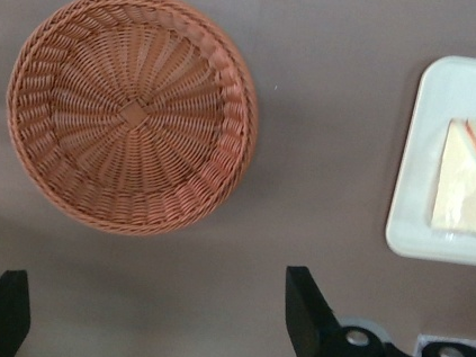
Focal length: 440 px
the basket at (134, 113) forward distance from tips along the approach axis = 39 cm
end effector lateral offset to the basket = 5 cm to the left
